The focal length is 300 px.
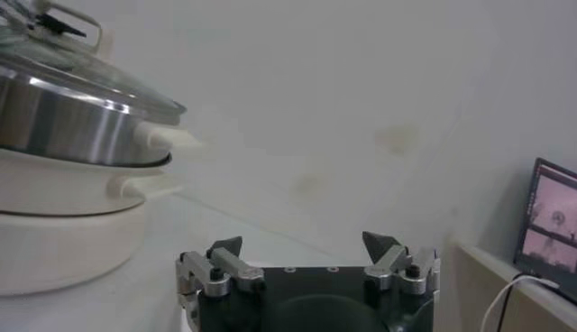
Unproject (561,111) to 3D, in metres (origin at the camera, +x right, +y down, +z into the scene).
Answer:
(0.644, -0.143, 0.700)

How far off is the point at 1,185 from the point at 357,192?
0.625 metres

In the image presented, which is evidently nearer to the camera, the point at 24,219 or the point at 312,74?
the point at 24,219

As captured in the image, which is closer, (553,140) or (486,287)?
(486,287)

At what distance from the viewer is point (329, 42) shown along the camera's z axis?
2.204ft

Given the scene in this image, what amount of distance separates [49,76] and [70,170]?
8.0 cm

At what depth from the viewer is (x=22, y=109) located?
0.765ft

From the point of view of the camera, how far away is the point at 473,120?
2.295ft

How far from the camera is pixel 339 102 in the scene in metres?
0.690

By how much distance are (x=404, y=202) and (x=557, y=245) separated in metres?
0.340

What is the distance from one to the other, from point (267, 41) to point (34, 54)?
495 millimetres

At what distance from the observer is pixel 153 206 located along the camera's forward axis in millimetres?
600

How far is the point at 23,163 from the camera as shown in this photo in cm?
24.3

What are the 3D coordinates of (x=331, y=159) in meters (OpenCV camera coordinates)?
(0.096, -0.029, 0.708)

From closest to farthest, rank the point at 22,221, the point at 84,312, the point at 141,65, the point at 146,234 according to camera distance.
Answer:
1. the point at 22,221
2. the point at 84,312
3. the point at 146,234
4. the point at 141,65

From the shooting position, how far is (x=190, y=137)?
0.367 m

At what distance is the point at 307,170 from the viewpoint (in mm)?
711

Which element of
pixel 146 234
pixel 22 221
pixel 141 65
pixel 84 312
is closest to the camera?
pixel 22 221

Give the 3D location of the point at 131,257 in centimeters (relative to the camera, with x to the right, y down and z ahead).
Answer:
(-22.5, 12.1, 41.6)

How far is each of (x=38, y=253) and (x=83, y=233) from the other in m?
0.038

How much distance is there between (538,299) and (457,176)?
31.0 cm

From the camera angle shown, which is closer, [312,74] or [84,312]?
[84,312]

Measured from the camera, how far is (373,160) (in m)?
0.710
